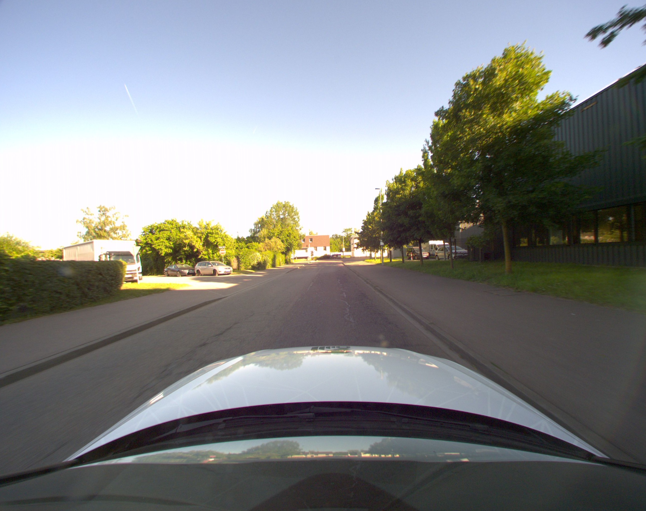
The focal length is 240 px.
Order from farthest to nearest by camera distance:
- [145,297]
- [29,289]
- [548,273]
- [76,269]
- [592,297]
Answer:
[145,297] → [548,273] → [76,269] → [29,289] → [592,297]

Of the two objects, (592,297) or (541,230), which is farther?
(541,230)

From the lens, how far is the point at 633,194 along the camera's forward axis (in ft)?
32.6

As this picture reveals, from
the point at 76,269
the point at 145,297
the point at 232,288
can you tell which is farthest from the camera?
the point at 232,288

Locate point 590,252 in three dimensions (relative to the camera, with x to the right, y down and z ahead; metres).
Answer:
(12.74, -0.09, 11.71)

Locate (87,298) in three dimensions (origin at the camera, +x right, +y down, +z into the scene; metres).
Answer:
(-9.39, 1.73, 9.47)

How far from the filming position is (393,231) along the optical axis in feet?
60.7

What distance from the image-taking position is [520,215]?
352 inches

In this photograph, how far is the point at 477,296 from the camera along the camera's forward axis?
727cm

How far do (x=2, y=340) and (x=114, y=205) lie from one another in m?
53.3

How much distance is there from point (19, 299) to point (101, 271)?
124 inches

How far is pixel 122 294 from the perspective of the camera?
12.3 metres

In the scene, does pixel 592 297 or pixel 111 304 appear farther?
pixel 111 304

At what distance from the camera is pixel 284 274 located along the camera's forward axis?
71.0 feet

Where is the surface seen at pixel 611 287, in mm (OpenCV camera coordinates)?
(7161, 827, 6087)

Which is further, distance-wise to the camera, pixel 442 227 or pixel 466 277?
pixel 442 227

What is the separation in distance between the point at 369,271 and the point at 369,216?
16.3 m

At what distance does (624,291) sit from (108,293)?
17.8 m

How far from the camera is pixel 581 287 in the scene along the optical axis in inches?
258

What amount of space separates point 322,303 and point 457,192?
6910 millimetres

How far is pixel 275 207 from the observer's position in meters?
54.3

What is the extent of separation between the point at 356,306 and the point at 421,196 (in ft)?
34.9

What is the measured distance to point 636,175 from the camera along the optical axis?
9855mm
